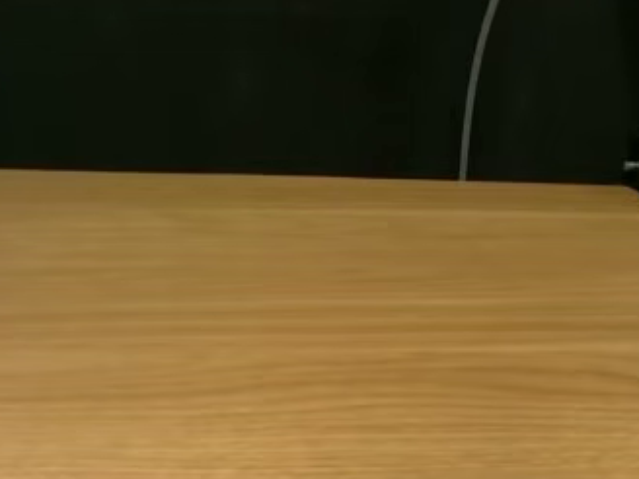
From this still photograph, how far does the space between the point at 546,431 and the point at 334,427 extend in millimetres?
97

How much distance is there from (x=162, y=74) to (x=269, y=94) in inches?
3.44

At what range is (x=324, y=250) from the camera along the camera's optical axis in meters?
0.50

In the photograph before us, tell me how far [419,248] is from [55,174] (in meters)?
0.30

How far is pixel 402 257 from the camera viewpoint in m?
0.49

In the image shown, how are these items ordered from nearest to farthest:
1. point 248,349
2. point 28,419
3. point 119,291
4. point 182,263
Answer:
1. point 28,419
2. point 248,349
3. point 119,291
4. point 182,263

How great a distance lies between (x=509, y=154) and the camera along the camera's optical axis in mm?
675

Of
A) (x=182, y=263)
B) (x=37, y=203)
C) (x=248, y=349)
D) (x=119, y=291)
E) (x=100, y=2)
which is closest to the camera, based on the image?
(x=248, y=349)

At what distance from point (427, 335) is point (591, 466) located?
0.395 feet

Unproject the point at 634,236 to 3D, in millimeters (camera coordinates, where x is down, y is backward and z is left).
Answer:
(-2, -528, -225)

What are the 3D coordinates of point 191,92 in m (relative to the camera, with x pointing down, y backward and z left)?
(-0.120, -0.654, 0.103)

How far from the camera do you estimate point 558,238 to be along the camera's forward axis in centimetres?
52.3

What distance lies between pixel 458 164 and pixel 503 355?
31.4 cm

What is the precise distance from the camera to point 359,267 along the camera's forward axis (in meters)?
0.48

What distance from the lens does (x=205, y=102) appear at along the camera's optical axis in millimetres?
658

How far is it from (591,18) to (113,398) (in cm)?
49.3

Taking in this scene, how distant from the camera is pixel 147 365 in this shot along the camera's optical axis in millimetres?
385

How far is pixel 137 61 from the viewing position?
64.4 centimetres

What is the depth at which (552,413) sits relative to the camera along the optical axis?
0.35 m

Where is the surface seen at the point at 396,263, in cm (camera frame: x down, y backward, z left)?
(1.6, -48.7, -5.0)

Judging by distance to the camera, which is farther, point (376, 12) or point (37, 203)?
point (376, 12)

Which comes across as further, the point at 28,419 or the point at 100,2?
the point at 100,2

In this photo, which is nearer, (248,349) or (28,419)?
(28,419)
